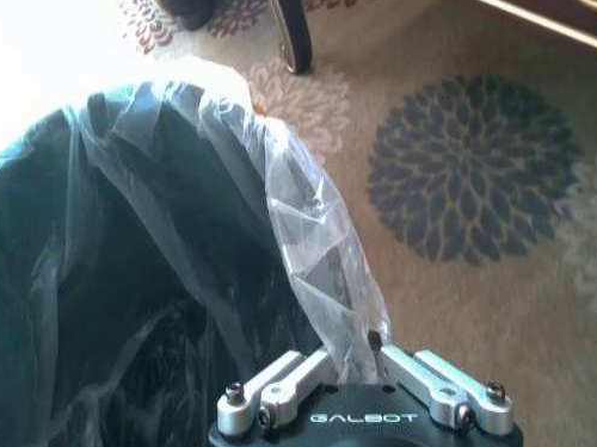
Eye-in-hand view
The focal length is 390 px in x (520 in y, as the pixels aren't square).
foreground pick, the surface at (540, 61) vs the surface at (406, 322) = The surface at (406, 322)
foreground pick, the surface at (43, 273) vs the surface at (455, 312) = The surface at (43, 273)
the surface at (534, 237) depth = 563 millimeters
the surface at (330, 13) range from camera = 1083 millimeters
